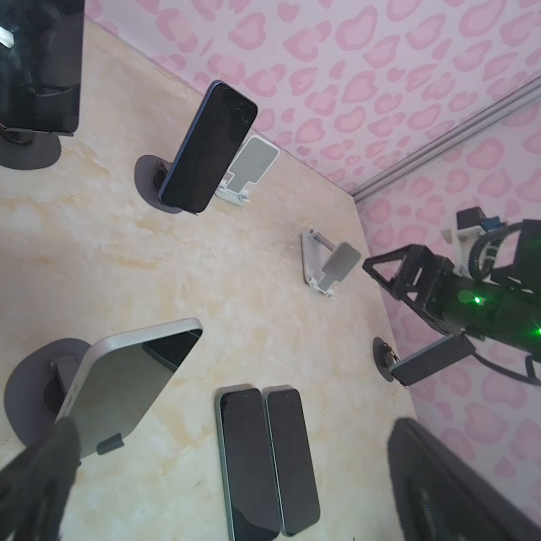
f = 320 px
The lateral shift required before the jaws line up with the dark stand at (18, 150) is 8.5 inches left.
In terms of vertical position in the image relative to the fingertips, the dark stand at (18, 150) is further up.
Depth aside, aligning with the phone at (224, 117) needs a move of 0.2 inches left and 2.0 inches up.
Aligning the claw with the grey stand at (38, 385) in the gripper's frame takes 6.3 inches left and 5.0 inches down.
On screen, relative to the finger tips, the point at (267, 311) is higher.
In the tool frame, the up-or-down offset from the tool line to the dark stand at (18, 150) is 1.0 inches up.
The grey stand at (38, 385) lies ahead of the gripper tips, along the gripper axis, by 5.4 inches.
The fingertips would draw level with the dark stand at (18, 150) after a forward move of 11.2 inches.
